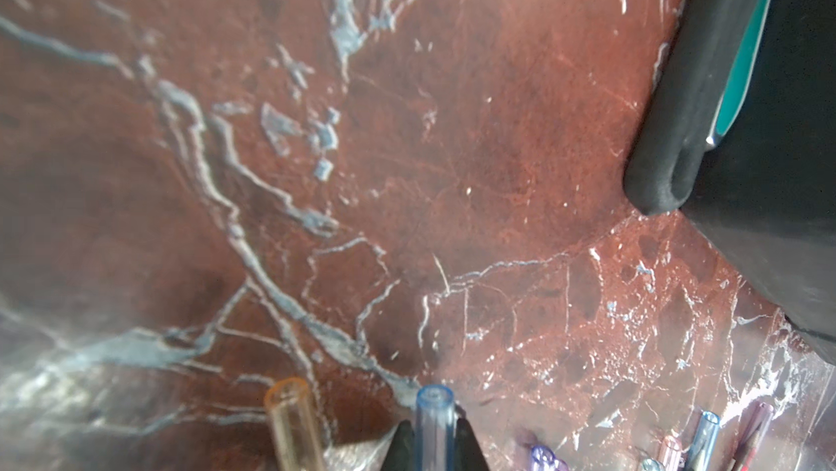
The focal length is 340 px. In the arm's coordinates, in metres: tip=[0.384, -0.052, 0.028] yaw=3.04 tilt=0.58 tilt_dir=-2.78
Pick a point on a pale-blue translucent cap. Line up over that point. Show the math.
Pale-blue translucent cap: at (434, 454)
Going straight down, the gripper lands at: (433, 433)
Offset right in the picture ≈ -0.002 m
Offset up in the picture ≈ -0.004 m
Picture right, in the arm's axes = (cos(yaw), sin(yaw)) = (cos(3.04), sin(3.04)) = (-0.995, 0.101)
Picture up, in the arm's axes = (-sin(yaw), cos(yaw)) = (-0.101, -0.995)
Move = offset right × picture right + offset up × picture up = -0.002 × (-0.995, 0.101) + (-0.004) × (-0.101, -0.995) = (0.002, 0.004) m
New position = tip + move = (0.384, -0.052) + (0.002, 0.004) = (0.386, -0.048) m
Distance to move = √(0.002² + 0.004²) = 0.004 m
Lined up before moving (within 0.02 m)? 0.004 < 0.02, so yes
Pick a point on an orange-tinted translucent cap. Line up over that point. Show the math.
Orange-tinted translucent cap: at (295, 454)
Going straight down, the gripper lands at: (433, 433)
Offset right in the picture ≈ -0.036 m
Offset up in the picture ≈ 0.005 m (measured parallel to the ground, though from here the point appears below the landing spot)
Picture right, in the arm's axes = (cos(yaw), sin(yaw)) = (cos(3.04), sin(3.04)) = (-0.995, 0.101)
Picture up, in the arm's axes = (-sin(yaw), cos(yaw)) = (-0.101, -0.995)
Move = offset right × picture right + offset up × picture up = -0.036 × (-0.995, 0.101) + 0.005 × (-0.101, -0.995) = (0.035, -0.009) m
New position = tip + move = (0.384, -0.052) + (0.035, -0.009) = (0.419, -0.061) m
Distance to move = √(0.035² + (-0.009)²) = 0.036 m
Lined up before moving (within 0.02 m)? 0.036 ≥ 0.02, so no
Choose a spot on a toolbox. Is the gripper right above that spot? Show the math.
Toolbox: at (810, 177)
Going straight down, the gripper lands at: (433, 433)
Offset right in the picture ≈ 0.124 m
Offset up in the picture ≈ 0.065 m
Picture right, in the arm's axes = (cos(yaw), sin(yaw)) = (cos(3.04), sin(3.04)) = (-0.995, 0.101)
Picture up, in the arm's axes = (-sin(yaw), cos(yaw)) = (-0.101, -0.995)
Move = offset right × picture right + offset up × picture up = 0.124 × (-0.995, 0.101) + 0.065 × (-0.101, -0.995) = (-0.130, -0.052) m
New position = tip + move = (0.384, -0.052) + (-0.130, -0.052) = (0.254, -0.104) m
Distance to move = √((-0.130)² + (-0.052)²) = 0.140 m
Lined up (within 0.02 m)? 0.140 ≥ 0.02, so no
